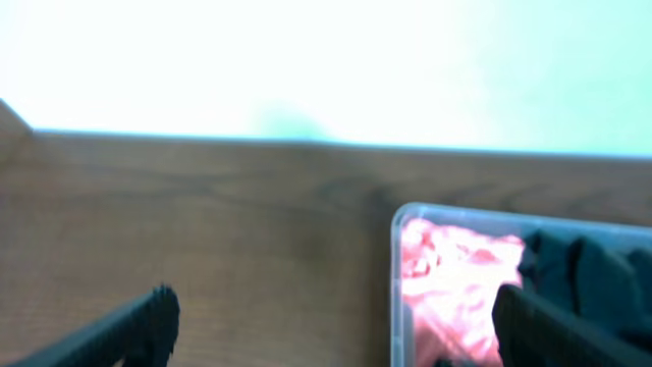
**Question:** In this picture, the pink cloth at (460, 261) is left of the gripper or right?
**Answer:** Right, judging by the image.

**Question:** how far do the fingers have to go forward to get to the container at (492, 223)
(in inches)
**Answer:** About 9.0 inches.

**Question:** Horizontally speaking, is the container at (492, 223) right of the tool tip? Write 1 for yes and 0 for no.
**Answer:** 1

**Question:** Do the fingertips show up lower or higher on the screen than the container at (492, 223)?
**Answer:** In the image, the fingertips appear lower than the container at (492, 223).

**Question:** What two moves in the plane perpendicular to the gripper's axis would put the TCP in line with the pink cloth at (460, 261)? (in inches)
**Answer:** It's 5.6 inches to the right and 6.2 inches down.

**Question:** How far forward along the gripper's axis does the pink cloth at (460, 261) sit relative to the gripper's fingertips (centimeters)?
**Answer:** Roughly 20.9 centimeters ahead of the tips.

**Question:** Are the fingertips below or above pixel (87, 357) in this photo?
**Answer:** The fingertips appear above pixel (87, 357) in the photo.

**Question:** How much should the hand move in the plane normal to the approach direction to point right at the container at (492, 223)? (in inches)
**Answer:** Aligning the claw with the container at (492, 223) in the gripper frame takes 7.0 inches to the right and 4.8 inches down.

